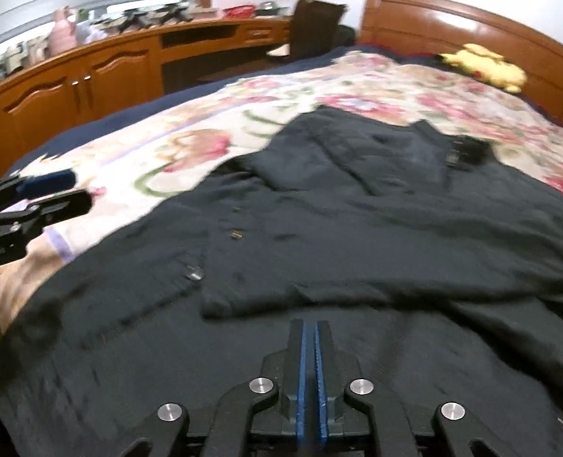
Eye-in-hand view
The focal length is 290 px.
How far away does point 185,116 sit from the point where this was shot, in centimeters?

Around 58.0 cm.

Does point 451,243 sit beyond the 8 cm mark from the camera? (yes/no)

Yes.

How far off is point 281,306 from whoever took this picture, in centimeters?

Around 18.1 cm.

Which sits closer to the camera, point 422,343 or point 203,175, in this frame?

Point 422,343.

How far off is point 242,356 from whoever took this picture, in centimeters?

Around 15.1 cm.

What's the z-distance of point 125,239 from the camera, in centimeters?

Around 24.3 cm.

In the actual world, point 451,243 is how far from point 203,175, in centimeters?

Around 29.9 cm.

